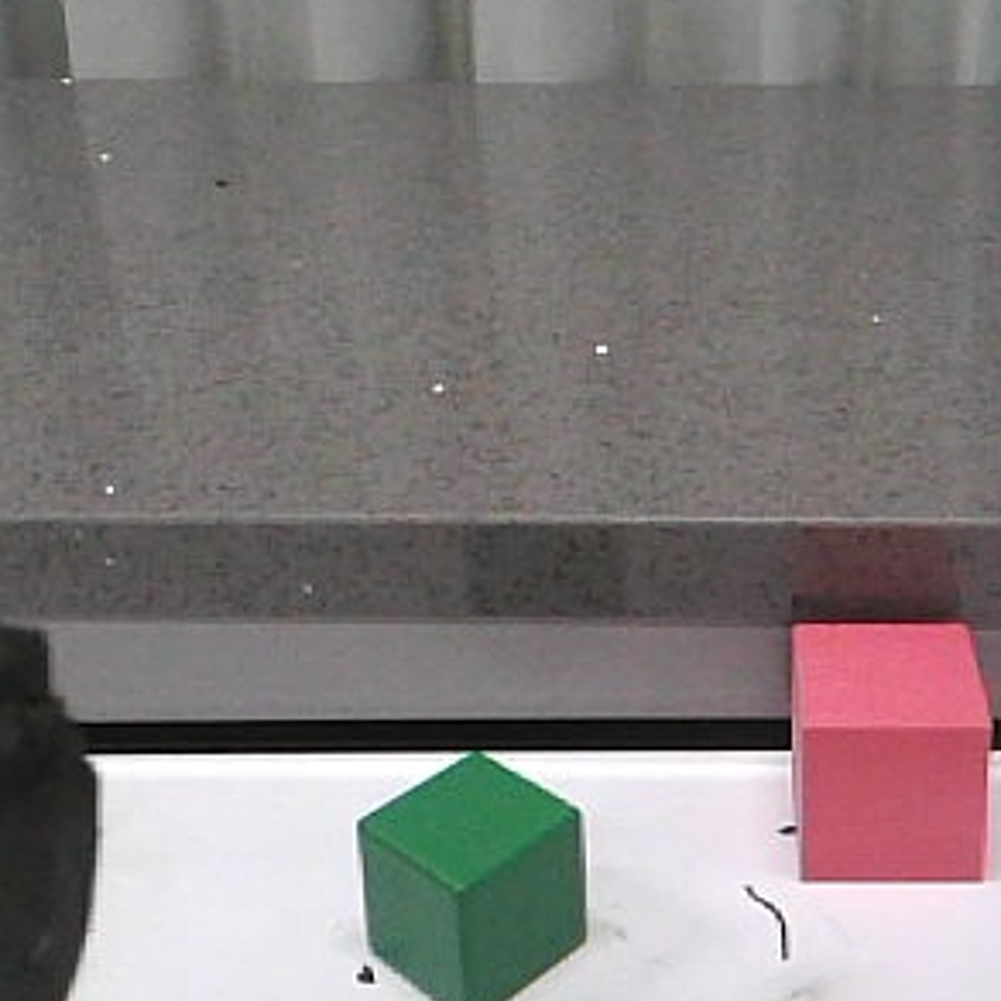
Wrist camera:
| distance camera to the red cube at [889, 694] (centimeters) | 52.9 |
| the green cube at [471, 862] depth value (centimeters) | 47.4 |
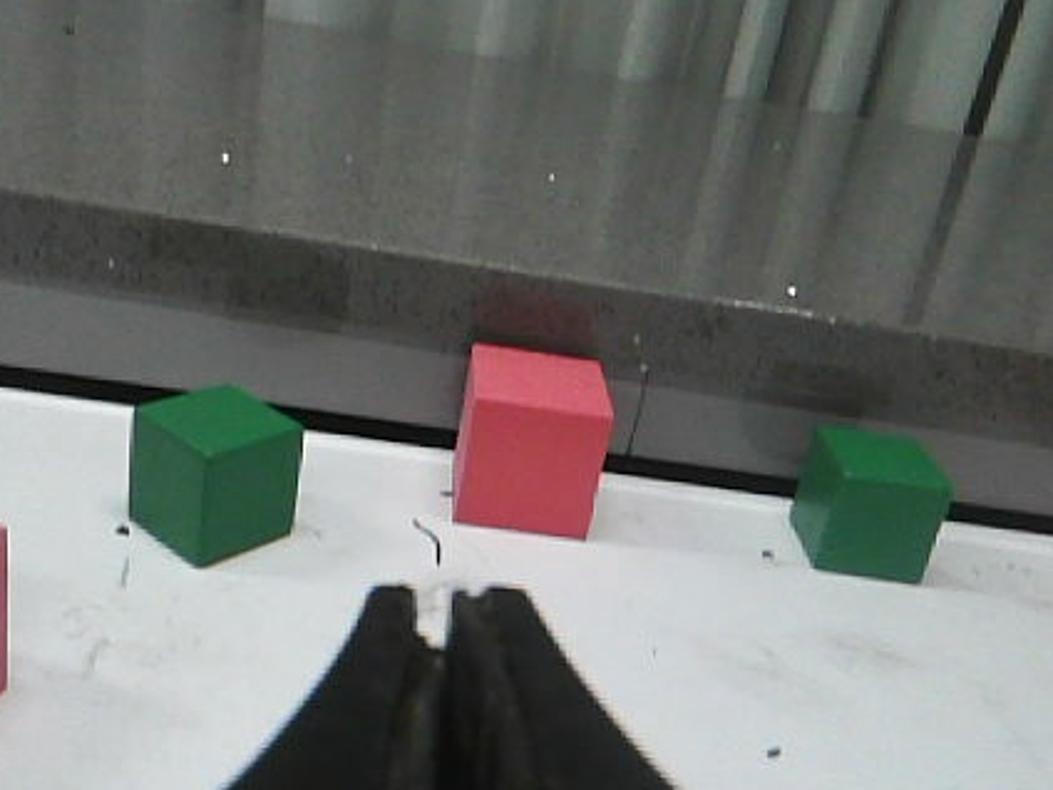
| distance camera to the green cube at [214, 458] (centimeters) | 44.5 |
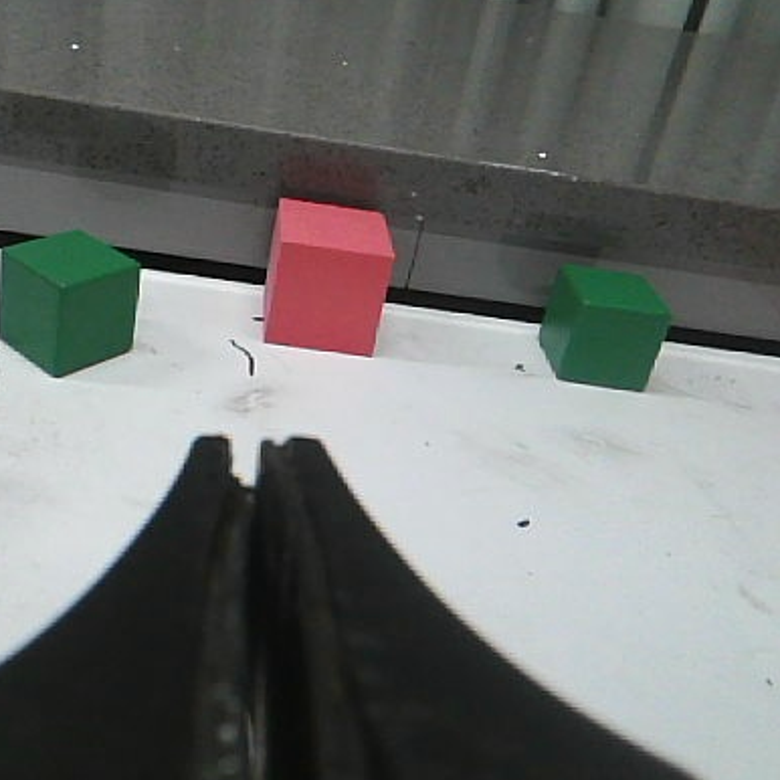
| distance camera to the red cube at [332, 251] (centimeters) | 49.7 |
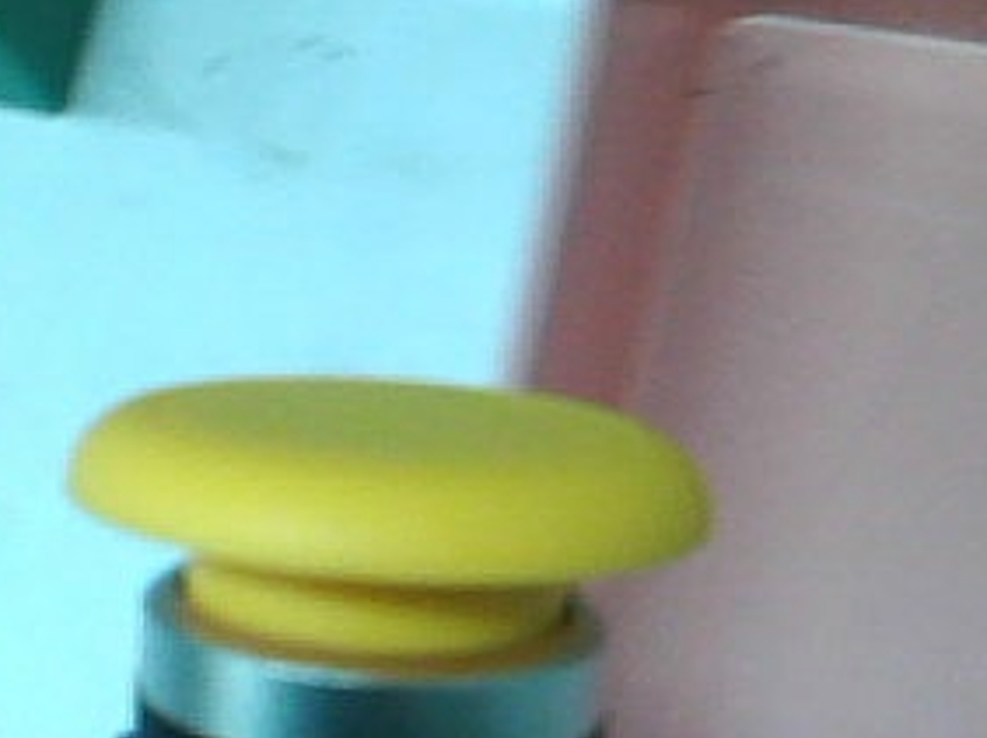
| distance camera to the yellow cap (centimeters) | 8.7 |
